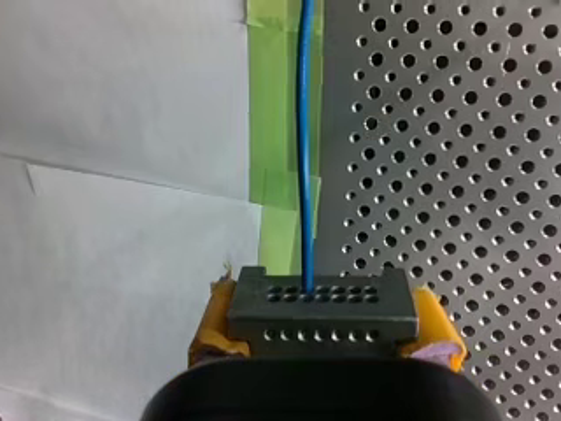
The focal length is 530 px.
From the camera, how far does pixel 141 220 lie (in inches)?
16.54

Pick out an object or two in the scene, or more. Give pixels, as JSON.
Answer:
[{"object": "connector", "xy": [319, 311]}]

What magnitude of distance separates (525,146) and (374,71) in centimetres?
10.6

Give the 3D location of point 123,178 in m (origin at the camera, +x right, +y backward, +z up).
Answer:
(-0.120, -0.415, 0.025)

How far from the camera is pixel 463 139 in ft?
1.092

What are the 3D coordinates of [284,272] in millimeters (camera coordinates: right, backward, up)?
(3, -395, -47)

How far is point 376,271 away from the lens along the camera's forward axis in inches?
14.74

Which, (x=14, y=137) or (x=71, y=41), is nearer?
(x=71, y=41)

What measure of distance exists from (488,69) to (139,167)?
255mm

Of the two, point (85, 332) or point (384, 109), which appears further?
point (85, 332)

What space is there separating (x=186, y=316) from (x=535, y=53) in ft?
1.043

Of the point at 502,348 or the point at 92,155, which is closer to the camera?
the point at 502,348

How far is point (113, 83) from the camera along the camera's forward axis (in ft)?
1.294

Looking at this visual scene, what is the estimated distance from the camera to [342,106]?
1.143 ft

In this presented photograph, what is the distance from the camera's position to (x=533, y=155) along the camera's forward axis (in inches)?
12.73

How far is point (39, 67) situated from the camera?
41.1 centimetres

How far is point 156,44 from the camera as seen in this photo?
37.5cm

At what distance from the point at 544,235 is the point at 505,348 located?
87 millimetres
